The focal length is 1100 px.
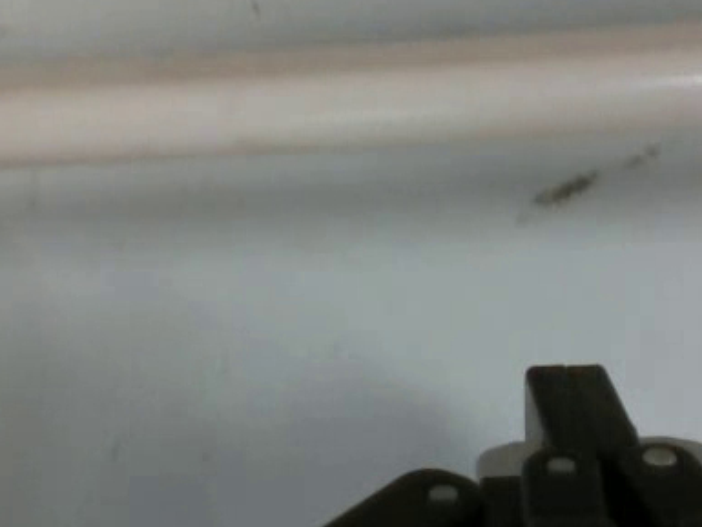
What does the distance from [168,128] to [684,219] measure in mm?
149

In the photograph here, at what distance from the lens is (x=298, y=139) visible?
0.203 meters

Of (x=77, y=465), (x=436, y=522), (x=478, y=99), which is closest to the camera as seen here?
(x=436, y=522)

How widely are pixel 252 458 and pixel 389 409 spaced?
0.037 metres

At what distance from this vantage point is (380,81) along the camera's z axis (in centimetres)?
19.7

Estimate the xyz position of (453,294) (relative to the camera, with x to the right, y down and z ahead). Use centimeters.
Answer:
(2.7, 0.8, 28.8)

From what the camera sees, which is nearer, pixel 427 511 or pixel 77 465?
pixel 427 511

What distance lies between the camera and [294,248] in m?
0.297

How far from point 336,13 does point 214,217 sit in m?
0.073

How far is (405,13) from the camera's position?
1.067 ft

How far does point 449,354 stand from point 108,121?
115mm

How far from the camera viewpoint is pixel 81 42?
1.081 feet

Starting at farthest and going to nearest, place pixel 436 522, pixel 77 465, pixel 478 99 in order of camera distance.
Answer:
pixel 77 465 > pixel 478 99 > pixel 436 522

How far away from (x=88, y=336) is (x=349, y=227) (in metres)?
0.075

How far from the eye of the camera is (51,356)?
0.959ft

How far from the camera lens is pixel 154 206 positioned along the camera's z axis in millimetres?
305

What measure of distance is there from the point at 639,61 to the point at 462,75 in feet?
0.101

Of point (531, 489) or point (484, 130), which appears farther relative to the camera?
point (484, 130)

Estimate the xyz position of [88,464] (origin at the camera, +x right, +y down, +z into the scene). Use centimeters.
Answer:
(-6.6, 5.1, 28.1)

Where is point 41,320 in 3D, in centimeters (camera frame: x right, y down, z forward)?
(-8.2, 1.5, 29.7)

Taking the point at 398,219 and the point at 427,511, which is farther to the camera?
the point at 398,219

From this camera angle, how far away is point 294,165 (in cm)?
30.6

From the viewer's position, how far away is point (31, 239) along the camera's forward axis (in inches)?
12.01
